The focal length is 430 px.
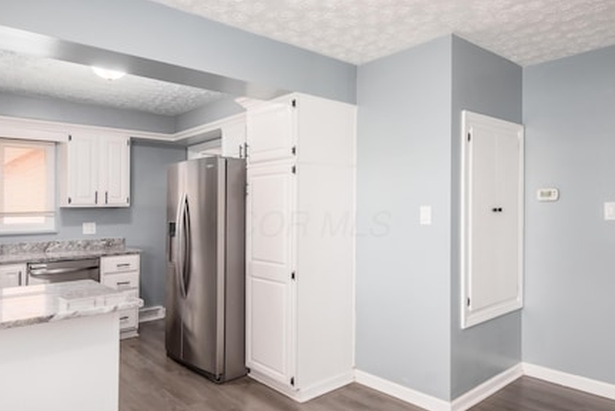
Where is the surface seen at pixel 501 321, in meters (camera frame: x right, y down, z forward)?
(1.55, 0.93, 3.40)

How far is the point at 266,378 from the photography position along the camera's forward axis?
11.1 ft

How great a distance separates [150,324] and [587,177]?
4.81m

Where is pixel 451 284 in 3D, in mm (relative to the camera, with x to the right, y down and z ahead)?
(975, 542, 2899)

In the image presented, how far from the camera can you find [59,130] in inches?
183

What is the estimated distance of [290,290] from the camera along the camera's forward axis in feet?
10.5

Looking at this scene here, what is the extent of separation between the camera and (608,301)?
322 cm

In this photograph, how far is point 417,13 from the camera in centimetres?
263

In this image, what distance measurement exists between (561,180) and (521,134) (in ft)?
1.60

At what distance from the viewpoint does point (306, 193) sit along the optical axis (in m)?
3.25

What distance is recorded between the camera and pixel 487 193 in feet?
10.6

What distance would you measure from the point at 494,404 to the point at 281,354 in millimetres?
1583

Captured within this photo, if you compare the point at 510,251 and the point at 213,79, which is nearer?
the point at 213,79

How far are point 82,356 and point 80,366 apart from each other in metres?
0.05

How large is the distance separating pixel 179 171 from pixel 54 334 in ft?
6.88

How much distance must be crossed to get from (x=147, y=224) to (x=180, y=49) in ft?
11.3

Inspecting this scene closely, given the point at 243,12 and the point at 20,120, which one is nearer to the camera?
the point at 243,12

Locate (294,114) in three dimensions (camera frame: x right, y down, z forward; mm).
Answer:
(-100, -668, 3200)

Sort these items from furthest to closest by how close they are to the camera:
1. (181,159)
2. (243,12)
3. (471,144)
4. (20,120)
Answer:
1. (181,159)
2. (20,120)
3. (471,144)
4. (243,12)

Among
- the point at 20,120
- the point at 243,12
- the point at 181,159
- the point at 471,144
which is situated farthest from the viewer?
the point at 181,159

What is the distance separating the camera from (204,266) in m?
3.58

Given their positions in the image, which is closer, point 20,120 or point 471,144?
point 471,144

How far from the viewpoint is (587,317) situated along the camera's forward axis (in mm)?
3309
